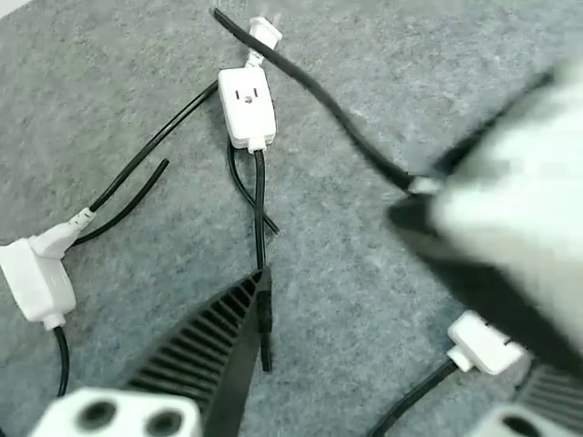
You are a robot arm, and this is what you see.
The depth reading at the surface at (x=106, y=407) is 7.2 centimeters.
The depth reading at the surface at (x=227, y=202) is 25.9 centimeters.
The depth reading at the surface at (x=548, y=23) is 25.9 centimeters.
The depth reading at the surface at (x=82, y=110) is 30.4 centimeters.
